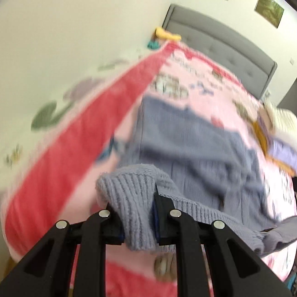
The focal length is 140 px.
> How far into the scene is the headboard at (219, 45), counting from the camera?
119.0 centimeters
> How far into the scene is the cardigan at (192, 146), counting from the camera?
35.6 centimeters
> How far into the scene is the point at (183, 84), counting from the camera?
68.1 centimeters
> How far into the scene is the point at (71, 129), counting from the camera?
33.1 centimeters
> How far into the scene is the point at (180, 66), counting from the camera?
90.0 centimeters
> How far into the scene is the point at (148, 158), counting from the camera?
33.6 centimeters
